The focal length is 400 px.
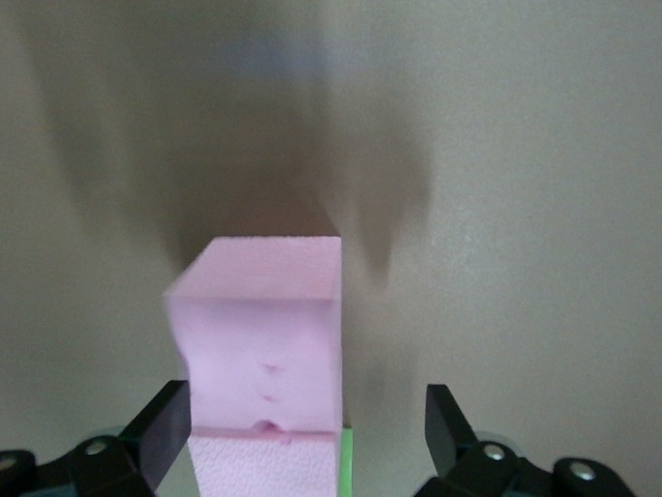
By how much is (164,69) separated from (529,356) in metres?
0.214

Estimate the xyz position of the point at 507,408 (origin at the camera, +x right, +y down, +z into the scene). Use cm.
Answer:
(9.5, 8.5, 21.9)

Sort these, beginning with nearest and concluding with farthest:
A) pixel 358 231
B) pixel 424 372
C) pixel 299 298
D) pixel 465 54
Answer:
pixel 299 298 → pixel 465 54 → pixel 358 231 → pixel 424 372

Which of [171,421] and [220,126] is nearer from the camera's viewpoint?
[171,421]

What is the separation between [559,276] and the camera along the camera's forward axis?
0.185m

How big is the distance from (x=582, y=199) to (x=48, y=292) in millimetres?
258

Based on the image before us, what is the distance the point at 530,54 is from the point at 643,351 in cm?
15.7

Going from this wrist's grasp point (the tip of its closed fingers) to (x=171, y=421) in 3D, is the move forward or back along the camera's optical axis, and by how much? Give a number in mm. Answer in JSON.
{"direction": "back", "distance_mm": 32}

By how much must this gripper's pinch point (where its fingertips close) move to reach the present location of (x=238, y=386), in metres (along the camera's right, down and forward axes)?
(-0.025, -0.013, -0.018)

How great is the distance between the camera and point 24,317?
21.0 centimetres

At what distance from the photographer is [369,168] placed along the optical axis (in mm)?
170

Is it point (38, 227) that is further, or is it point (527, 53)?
point (38, 227)

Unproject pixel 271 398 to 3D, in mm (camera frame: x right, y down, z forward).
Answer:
(-23, 53, 147)

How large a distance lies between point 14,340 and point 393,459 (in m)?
0.224

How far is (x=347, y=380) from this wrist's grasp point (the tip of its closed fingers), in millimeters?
55

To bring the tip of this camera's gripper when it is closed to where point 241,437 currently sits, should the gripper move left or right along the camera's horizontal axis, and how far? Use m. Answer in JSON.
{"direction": "left", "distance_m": 0.026}

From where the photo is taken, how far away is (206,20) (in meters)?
0.150

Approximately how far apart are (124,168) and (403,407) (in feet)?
0.608

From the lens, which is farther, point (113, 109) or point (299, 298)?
point (113, 109)

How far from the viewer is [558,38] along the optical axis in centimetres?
14.7

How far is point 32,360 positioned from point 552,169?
0.923ft

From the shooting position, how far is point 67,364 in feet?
0.725

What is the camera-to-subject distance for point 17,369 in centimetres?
22.4

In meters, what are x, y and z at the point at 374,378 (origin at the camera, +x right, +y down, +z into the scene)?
(0.022, 0.067, 0.214)

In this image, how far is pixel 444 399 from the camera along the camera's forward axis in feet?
0.448

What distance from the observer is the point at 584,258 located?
0.593ft

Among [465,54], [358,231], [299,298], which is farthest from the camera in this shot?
[358,231]
